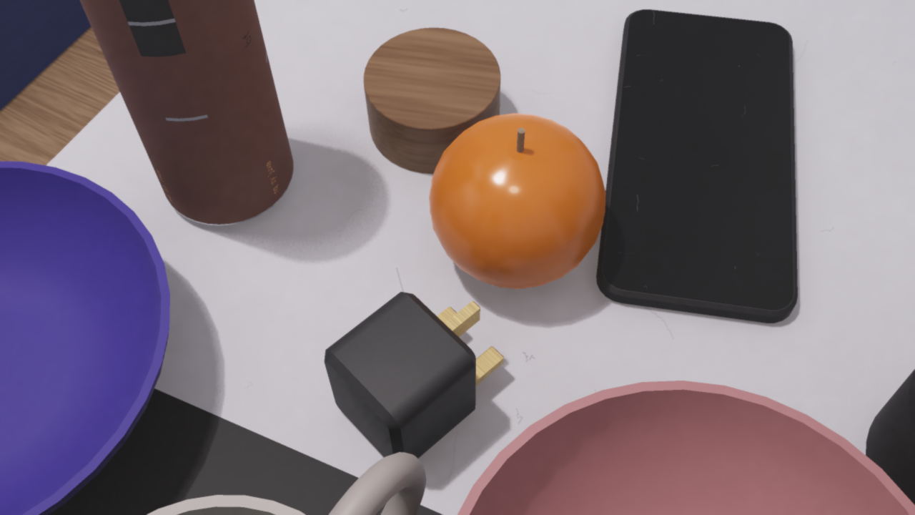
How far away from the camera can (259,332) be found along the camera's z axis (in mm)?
367

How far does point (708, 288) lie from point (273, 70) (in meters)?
0.212

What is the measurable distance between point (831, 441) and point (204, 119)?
224 millimetres

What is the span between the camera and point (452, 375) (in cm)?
31.1

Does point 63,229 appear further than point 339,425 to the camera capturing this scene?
Yes

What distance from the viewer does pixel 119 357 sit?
1.151ft

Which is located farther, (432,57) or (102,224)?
(432,57)

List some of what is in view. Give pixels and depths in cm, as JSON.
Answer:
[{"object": "plug", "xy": [408, 374], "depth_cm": 31.0}]

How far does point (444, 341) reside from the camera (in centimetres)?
31.6

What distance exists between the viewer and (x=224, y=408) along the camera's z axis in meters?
0.350

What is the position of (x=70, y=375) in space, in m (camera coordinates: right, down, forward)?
(-0.138, 0.042, 0.352)

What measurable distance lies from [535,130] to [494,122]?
0.052 ft

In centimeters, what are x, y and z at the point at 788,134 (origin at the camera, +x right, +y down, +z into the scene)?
(13.5, -5.0, 40.4)

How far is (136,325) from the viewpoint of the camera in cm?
35.0

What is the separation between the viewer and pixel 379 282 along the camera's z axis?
378 mm

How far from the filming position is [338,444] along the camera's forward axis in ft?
1.122

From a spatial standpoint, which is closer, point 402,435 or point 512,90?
point 402,435

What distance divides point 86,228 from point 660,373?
21.7cm
